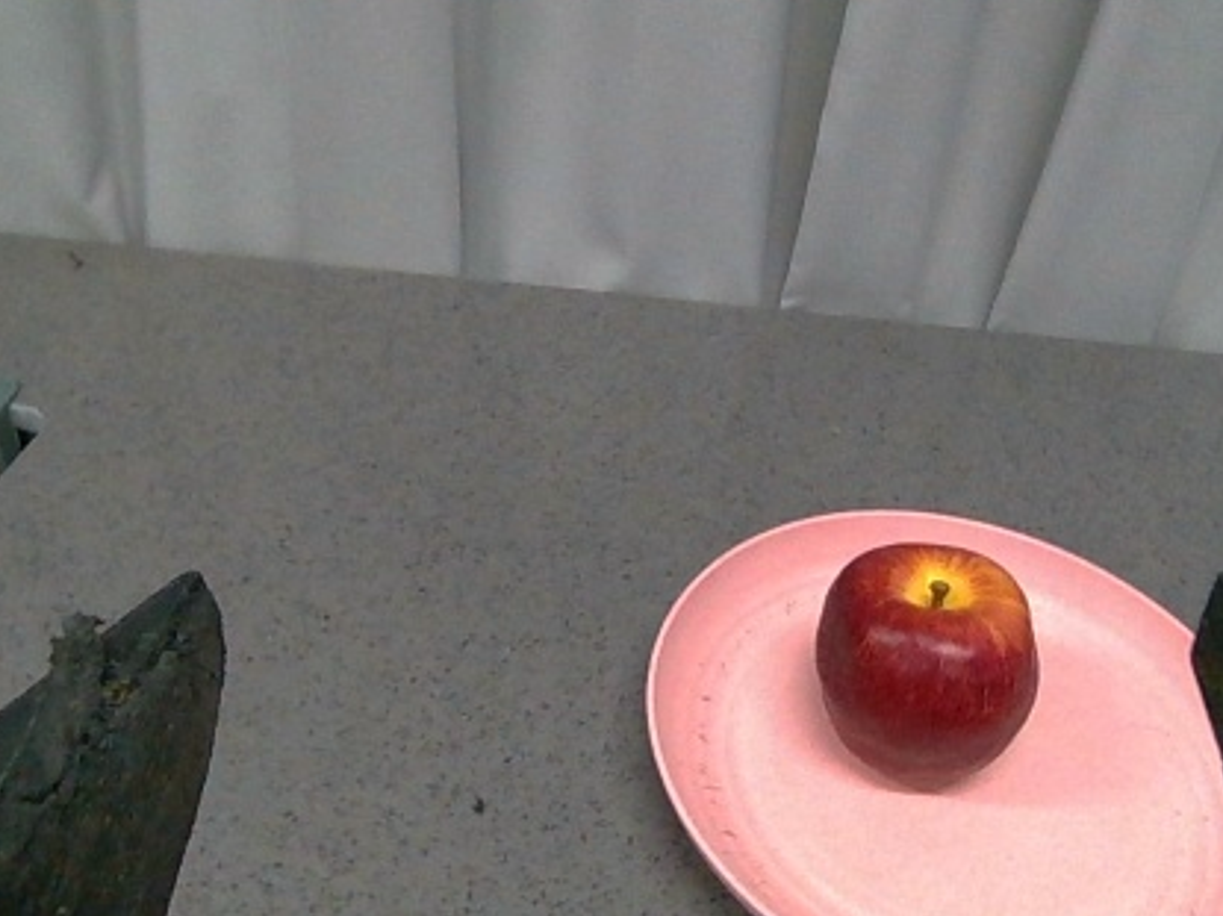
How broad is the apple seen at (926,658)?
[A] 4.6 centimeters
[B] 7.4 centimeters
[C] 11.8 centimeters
B
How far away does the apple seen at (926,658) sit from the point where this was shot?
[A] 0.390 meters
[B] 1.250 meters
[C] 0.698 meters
A
